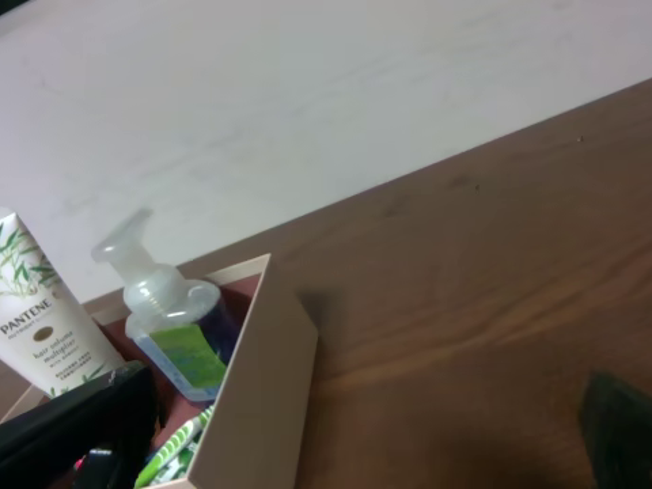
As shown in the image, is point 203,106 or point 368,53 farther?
point 203,106

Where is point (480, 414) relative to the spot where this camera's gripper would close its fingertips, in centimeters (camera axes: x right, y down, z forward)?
(8.7, 7.0, 16.8)

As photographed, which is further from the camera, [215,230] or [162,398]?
[215,230]

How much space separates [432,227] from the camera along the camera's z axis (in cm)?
46.1

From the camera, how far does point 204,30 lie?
0.527 m

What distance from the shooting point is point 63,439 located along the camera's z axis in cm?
7.2

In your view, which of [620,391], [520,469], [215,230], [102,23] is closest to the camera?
[620,391]

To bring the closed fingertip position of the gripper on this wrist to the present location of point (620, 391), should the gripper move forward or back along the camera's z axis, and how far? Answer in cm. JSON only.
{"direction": "back", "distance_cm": 1.8}

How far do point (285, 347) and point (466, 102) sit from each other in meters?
0.403

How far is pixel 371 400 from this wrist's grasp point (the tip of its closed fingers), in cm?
23.0

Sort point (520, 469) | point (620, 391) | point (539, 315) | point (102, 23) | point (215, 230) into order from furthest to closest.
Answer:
1. point (215, 230)
2. point (102, 23)
3. point (539, 315)
4. point (520, 469)
5. point (620, 391)

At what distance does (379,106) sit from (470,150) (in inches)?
5.37

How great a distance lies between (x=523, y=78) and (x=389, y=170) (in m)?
0.207

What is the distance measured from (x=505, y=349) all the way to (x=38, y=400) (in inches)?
13.82

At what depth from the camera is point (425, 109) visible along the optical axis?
1.844 ft

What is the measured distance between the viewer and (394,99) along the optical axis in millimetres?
558

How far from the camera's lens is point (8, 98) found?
22.80 inches

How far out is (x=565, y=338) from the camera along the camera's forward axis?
277 millimetres

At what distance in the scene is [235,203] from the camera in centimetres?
63.9

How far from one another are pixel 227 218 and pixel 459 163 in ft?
1.100

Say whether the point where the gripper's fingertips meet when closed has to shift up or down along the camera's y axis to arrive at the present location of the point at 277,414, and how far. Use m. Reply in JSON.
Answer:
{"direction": "down", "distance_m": 0.076}

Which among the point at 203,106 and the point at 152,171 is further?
the point at 152,171

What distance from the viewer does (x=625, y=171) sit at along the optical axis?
39.4 centimetres

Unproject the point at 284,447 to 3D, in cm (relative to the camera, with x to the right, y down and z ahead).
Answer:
(-2.6, 13.1, 28.6)

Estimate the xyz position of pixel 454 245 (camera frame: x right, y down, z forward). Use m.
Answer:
(0.125, 0.001, 0.419)

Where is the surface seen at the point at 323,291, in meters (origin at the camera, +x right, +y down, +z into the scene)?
(-0.001, 0.048, 0.453)

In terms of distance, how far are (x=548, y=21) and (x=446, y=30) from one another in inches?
4.85
